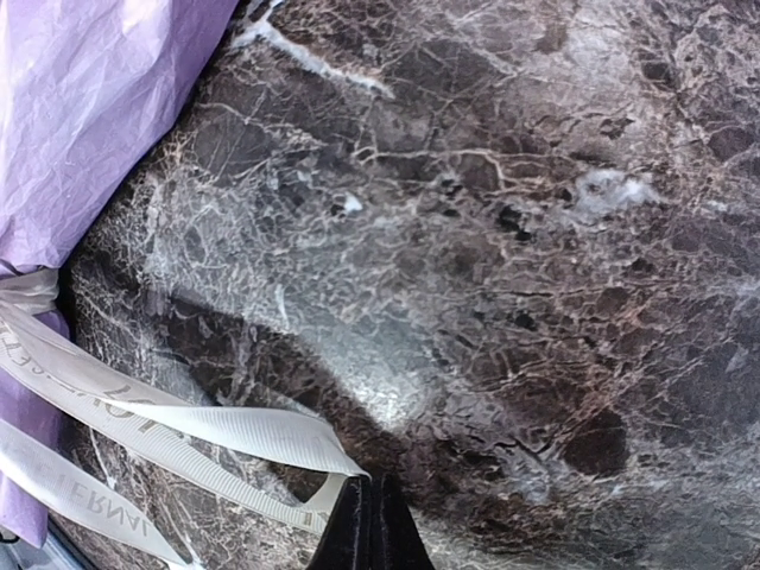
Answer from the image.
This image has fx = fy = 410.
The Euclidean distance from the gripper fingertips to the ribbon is 3 centimeters.
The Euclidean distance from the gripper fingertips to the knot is 16 centimeters.
